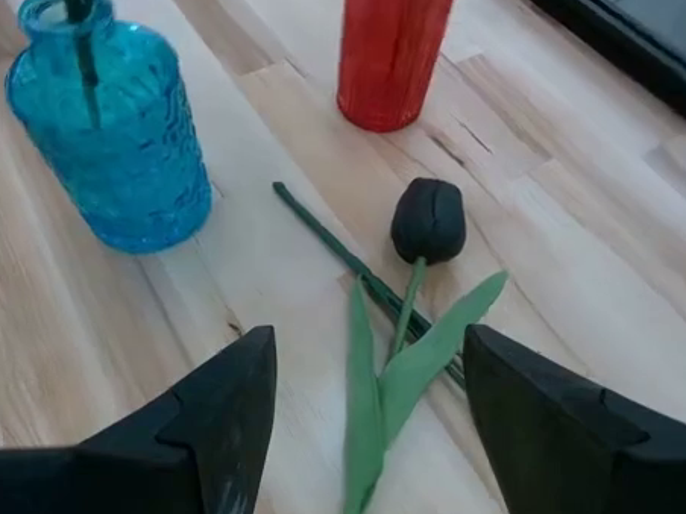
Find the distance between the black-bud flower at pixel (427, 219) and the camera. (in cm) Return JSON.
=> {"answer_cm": 22.4}
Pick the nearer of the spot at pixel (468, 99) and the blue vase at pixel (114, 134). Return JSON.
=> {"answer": "blue vase at pixel (114, 134)"}
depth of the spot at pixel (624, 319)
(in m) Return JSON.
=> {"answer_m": 0.240}
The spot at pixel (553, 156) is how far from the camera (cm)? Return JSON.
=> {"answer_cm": 28.9}
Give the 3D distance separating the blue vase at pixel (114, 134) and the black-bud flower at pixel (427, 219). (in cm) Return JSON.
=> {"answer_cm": 13.3}
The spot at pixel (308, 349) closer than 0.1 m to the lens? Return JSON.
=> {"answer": false}
